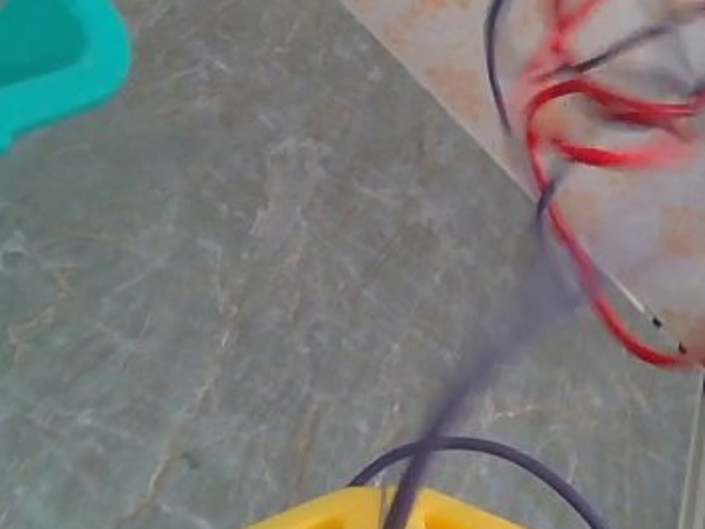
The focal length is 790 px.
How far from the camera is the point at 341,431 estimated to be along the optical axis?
340 millimetres

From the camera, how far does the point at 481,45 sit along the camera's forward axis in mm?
629

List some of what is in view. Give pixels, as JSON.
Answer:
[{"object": "thin dark purple wire", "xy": [483, 365]}]

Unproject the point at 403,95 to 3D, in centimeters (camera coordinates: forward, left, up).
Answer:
(54.5, -3.6, 11.8)

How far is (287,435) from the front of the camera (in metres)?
0.321

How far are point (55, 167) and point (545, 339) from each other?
0.294m

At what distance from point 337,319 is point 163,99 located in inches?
5.51

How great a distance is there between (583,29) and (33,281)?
0.456 metres

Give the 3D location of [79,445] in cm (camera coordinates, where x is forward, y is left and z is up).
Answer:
(26.9, 9.2, -6.1)

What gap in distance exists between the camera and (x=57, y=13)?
23.0 cm

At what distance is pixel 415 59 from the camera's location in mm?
659

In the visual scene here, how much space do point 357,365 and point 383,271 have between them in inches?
2.72

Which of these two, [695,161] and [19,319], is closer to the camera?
[19,319]

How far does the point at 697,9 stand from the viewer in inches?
21.54

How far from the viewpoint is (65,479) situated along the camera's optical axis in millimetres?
260

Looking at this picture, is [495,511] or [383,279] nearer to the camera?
[495,511]

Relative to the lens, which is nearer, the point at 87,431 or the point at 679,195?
the point at 87,431

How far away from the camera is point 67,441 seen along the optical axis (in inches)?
10.49
